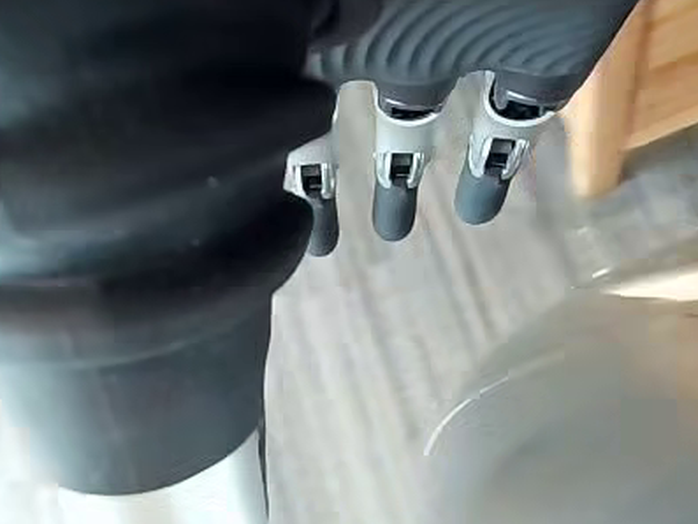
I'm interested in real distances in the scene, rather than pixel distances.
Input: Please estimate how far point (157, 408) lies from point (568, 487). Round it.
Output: 7 cm.
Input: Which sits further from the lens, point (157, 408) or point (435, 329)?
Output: Point (435, 329).
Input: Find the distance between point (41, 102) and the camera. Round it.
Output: 5 cm.
